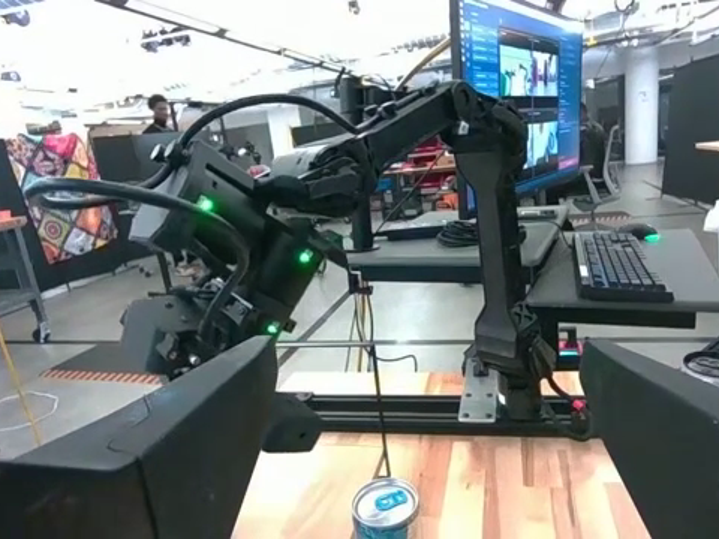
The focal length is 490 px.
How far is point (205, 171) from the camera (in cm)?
31.1
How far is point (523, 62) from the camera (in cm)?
105.8
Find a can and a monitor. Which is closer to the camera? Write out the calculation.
Can: pixel (387, 499), depth ≈ 37.2 cm
Monitor: pixel (517, 42), depth ≈ 101.9 cm
Compare the depths: 37.2 < 101.9
Closer: can
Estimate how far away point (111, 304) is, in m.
4.46
